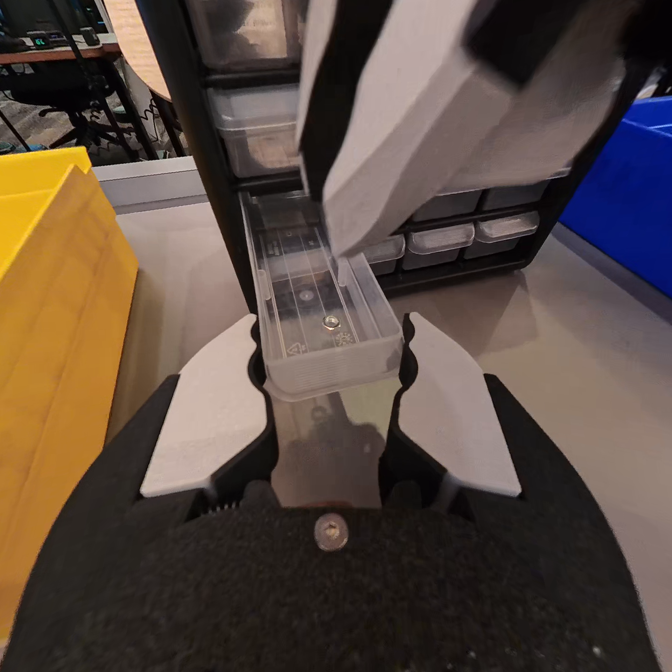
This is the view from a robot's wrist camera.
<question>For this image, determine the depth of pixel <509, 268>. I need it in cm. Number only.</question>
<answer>26.6</answer>
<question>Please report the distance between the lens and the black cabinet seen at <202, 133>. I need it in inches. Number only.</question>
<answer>5.1</answer>
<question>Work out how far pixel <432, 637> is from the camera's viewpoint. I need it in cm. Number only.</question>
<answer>3.8</answer>
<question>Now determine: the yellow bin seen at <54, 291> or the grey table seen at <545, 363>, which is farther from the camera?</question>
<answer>grey table</answer>
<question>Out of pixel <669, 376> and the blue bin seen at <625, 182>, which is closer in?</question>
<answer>pixel <669, 376></answer>
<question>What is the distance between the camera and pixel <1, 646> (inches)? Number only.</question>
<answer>5.0</answer>
